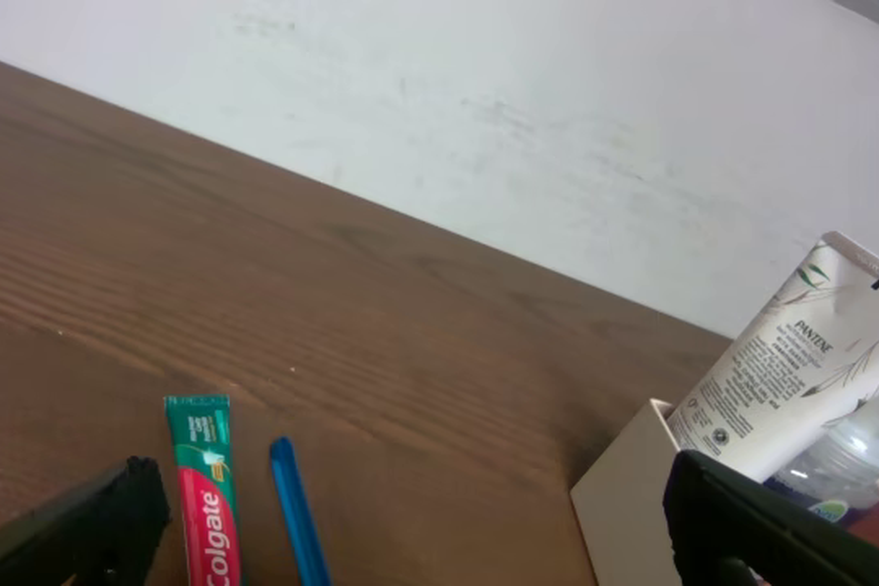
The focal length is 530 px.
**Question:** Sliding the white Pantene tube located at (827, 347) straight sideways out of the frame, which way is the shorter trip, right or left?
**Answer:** right

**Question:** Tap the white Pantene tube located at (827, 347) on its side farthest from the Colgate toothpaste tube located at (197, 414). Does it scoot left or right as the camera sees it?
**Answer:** left

